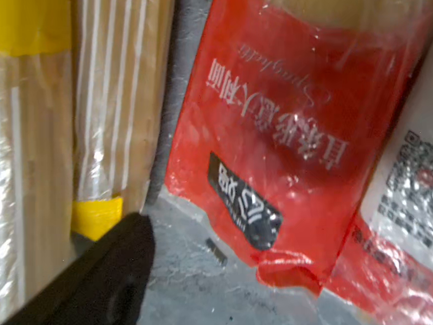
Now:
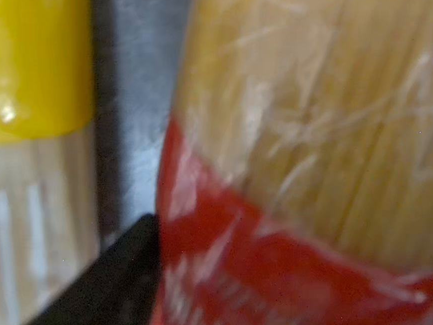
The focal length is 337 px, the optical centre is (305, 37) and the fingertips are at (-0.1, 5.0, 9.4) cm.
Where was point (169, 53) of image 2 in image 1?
out of view
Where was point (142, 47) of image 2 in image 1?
out of view
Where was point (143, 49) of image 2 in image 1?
out of view
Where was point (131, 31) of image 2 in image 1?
out of view
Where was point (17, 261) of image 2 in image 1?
[129, 39]
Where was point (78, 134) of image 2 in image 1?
out of view
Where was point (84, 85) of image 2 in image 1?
out of view
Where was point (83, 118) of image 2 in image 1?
out of view
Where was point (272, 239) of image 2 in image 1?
[266, 12]
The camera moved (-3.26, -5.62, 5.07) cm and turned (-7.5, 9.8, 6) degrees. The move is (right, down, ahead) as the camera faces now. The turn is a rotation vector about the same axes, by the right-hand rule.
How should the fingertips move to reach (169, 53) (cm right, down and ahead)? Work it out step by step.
Same point in image 1: out of view, so can't triangulate
Depth by eye: about 8.6 cm
Right of the camera = (x - centre x) * depth / focal length = (169 - 305) * 8.6 / 337 = -3.5 cm
Down from the camera = (y - centre y) * depth / focal length = (53 - 37) * 8.6 / 337 = 0.4 cm
From the fingertips = (right, down, depth) - fingertips = (-3.5, 0.4, 8.6) - (-0.1, 5.0, 9.4) = (-3.4, -4.6, -0.8) cm
Between the fingers? no
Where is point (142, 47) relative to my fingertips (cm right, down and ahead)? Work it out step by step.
Same point in image 1: out of view, so can't triangulate
Depth by eye: about 8.6 cm
Right of the camera = (x - centre x) * depth / focal length = (142 - 305) * 8.6 / 337 = -4.2 cm
Down from the camera = (y - centre y) * depth / focal length = (47 - 37) * 8.6 / 337 = 0.3 cm
From the fingertips = (right, down, depth) - fingertips = (-4.2, 0.3, 8.6) - (-0.1, 5.0, 9.4) = (-4.1, -4.7, -0.8) cm
Between the fingers? no
